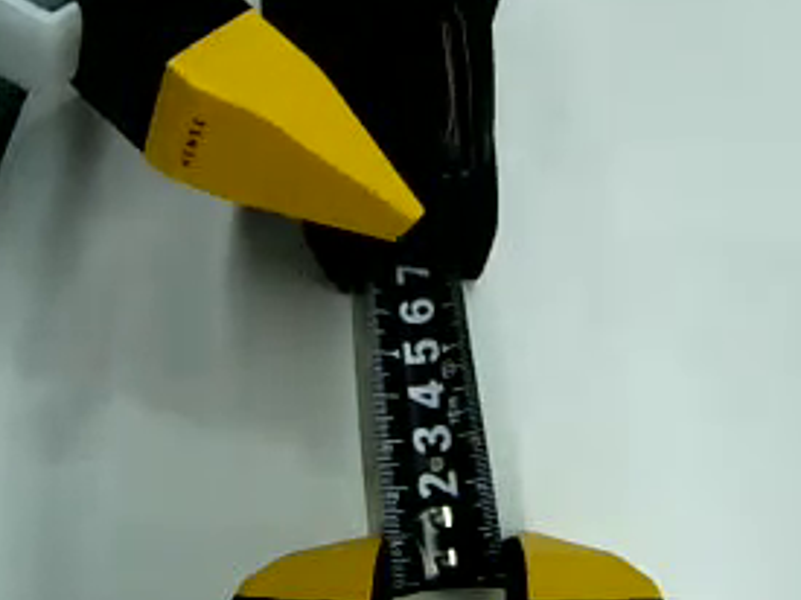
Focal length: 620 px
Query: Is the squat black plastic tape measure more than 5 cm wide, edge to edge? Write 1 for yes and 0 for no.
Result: 0
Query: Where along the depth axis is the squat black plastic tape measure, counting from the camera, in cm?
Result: approx. 11.5 cm
